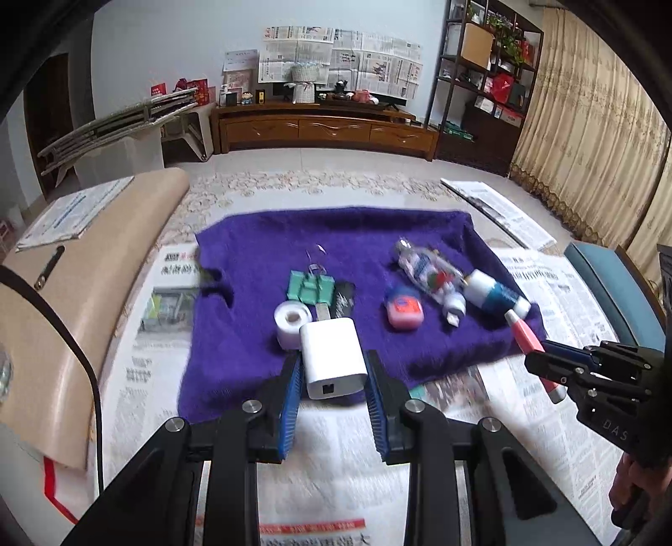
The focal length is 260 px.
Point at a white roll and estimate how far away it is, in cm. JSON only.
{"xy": [290, 315], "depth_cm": 20.4}
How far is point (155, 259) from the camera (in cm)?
27.6
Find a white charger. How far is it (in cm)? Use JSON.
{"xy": [334, 366], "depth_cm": 10.2}
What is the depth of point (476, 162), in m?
2.055
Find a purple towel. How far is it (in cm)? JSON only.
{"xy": [250, 253], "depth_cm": 28.0}
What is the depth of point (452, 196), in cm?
48.0
